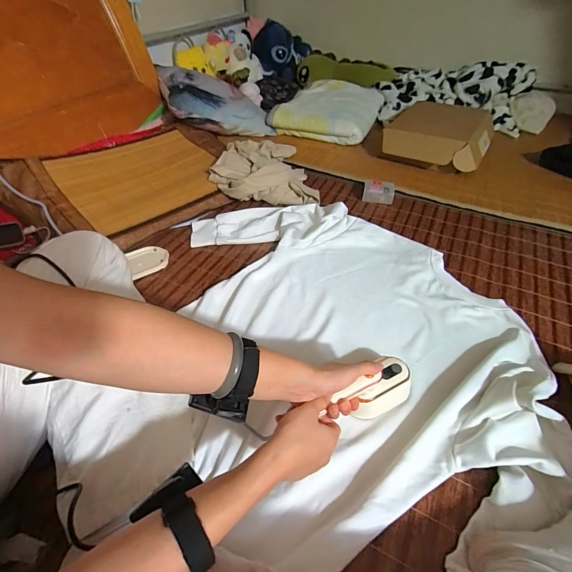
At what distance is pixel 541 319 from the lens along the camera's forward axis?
0.628 meters

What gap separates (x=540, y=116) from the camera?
1152 millimetres

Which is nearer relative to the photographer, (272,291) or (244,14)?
(272,291)

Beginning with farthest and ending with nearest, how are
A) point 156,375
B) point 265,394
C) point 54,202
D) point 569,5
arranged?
point 569,5 > point 54,202 > point 265,394 > point 156,375

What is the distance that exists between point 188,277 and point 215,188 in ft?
1.019

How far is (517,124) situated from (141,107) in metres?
1.287

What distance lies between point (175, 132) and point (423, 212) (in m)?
0.803

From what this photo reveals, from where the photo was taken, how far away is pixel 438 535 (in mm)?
409

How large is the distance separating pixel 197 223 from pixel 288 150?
15.42 inches

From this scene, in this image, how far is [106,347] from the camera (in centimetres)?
26.9

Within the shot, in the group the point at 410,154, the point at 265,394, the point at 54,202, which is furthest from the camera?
the point at 410,154

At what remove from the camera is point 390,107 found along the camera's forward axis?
1174 millimetres

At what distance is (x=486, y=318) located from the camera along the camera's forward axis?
622 millimetres

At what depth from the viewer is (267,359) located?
1.180 feet

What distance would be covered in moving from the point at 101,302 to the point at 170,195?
66.7 cm

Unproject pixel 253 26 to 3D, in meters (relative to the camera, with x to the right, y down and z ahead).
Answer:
(-0.155, -1.220, 1.531)

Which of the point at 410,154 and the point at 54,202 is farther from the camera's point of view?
the point at 410,154

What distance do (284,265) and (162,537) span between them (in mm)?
538

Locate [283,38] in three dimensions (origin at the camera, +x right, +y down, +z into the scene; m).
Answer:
(-0.010, -1.076, 1.416)

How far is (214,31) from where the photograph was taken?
4.624 ft

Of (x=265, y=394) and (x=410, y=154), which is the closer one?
(x=265, y=394)

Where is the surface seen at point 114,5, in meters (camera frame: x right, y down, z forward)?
(-0.528, -0.863, 1.003)

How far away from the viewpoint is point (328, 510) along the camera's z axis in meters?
0.414
